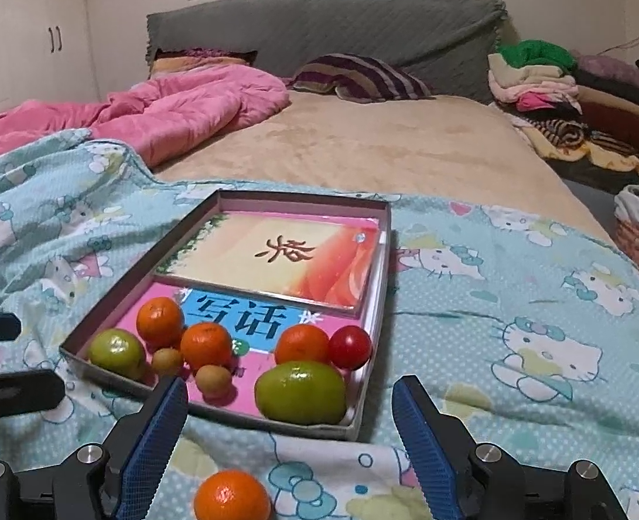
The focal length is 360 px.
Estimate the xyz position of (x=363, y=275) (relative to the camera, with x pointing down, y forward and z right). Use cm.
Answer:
(1.4, 33.1, 4.0)

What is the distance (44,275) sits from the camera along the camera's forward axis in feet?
1.110

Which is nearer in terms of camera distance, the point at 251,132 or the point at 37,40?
the point at 251,132

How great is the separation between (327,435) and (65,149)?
2.140ft

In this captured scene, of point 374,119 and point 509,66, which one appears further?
point 509,66

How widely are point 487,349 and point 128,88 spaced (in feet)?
9.626

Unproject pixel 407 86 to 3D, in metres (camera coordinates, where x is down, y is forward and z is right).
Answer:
(-0.745, 1.398, 0.384)

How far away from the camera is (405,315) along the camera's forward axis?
0.974ft

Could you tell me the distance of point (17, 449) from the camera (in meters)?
0.161

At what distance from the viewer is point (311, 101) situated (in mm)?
1356

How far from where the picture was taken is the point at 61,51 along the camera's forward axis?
1.877 m

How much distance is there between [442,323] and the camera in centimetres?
28.4

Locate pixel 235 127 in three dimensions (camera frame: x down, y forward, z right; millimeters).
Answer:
(-372, 942, -229)

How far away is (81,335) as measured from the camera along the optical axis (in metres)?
0.243

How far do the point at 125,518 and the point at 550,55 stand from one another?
6.050 feet

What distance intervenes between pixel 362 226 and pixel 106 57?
2921 millimetres

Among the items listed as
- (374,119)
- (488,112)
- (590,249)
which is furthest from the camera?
(488,112)

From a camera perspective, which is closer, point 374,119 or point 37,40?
point 374,119

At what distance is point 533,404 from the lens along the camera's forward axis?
0.653ft

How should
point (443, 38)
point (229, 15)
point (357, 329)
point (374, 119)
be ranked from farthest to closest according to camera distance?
point (229, 15), point (443, 38), point (374, 119), point (357, 329)

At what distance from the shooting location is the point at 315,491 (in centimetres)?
16.5

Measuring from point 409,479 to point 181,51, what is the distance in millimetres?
2433

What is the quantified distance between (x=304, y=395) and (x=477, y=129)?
1.047 m
